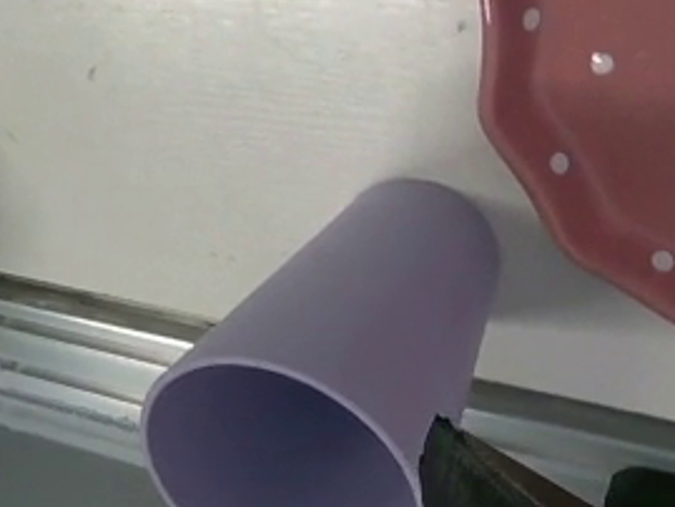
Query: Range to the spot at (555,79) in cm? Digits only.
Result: 31.1
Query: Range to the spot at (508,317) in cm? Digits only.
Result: 37.4
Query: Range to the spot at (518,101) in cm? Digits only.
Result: 31.2
